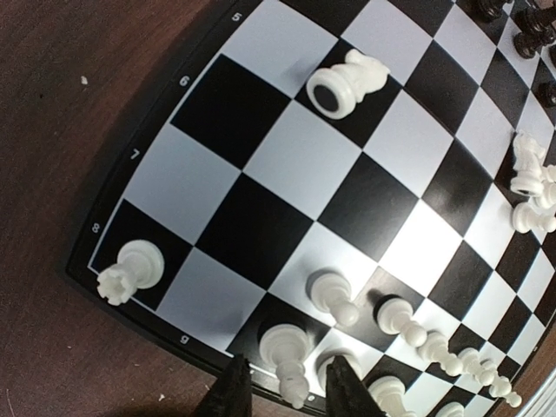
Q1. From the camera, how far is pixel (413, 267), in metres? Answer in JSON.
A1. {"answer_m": 0.114}

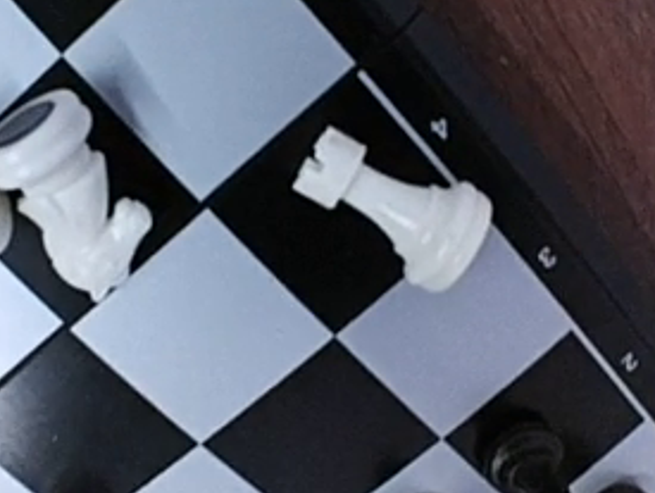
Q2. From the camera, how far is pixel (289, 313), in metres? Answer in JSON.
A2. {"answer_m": 0.136}

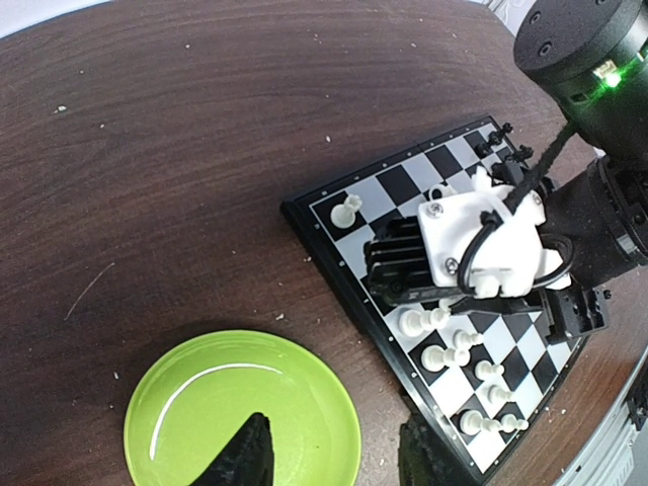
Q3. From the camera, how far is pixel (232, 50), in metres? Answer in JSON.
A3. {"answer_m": 0.295}

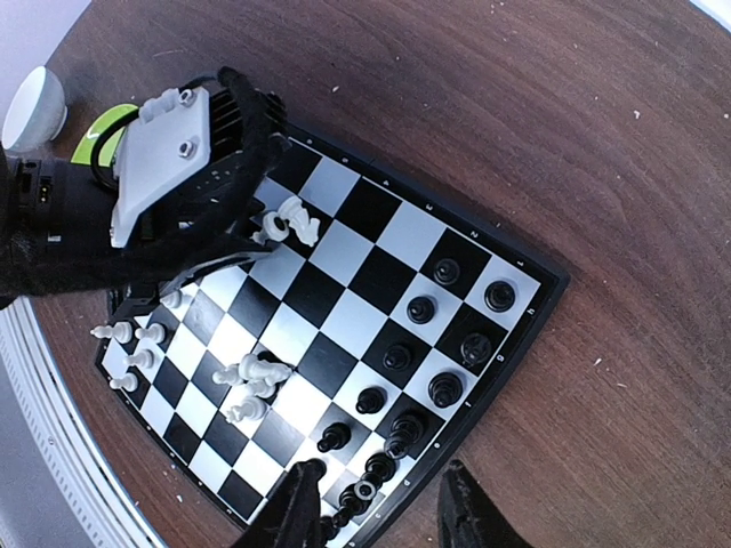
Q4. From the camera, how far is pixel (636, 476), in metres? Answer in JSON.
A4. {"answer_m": 0.188}

